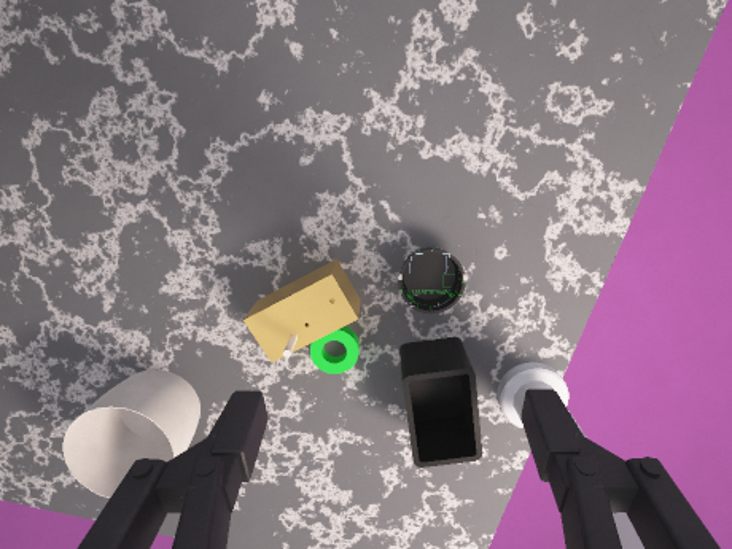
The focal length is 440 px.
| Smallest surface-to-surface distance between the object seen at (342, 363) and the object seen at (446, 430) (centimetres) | 5.2 |
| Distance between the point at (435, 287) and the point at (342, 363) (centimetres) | 15.2 |
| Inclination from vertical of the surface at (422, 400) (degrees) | 90 |
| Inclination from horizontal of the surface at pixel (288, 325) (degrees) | 1 |
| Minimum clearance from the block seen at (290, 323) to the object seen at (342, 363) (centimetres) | 0.9 |
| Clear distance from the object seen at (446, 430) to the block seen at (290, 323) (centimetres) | 8.2 |
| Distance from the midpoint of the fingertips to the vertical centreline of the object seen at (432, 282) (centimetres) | 10.5 |
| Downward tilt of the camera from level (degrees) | 73 |
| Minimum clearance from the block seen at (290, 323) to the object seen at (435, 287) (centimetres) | 5.2 |
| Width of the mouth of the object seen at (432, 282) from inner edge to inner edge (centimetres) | 7.2 |
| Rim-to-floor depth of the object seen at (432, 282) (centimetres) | 2.8 |
